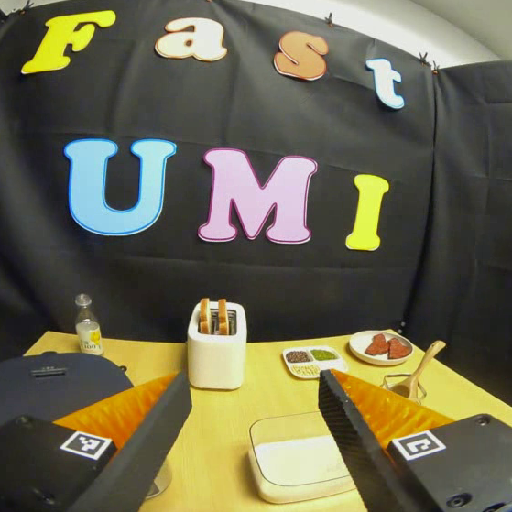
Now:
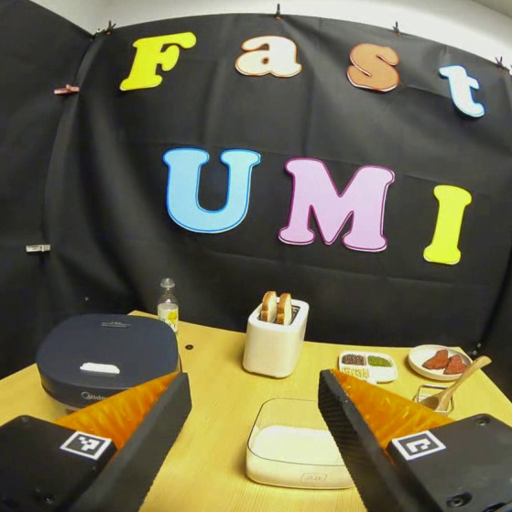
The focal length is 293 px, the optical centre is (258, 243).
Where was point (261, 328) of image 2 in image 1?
[204, 341]
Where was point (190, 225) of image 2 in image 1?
[97, 228]
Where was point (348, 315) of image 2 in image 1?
[274, 310]
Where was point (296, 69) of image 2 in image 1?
[221, 53]
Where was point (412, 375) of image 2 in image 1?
[362, 365]
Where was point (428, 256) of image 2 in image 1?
[349, 244]
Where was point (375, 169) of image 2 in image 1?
[299, 160]
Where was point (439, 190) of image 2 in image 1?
[359, 179]
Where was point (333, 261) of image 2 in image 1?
[257, 256]
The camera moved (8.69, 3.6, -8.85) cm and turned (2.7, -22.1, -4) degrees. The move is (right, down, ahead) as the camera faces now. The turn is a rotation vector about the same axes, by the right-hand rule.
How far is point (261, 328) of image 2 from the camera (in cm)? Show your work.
Match in image 1: (204, 341)
Lens distortion: too large to triangulate
Depth ≈ 63.4 cm
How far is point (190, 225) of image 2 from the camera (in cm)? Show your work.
Match in image 1: (97, 228)
Lens distortion: too large to triangulate
Depth ≈ 96.3 cm
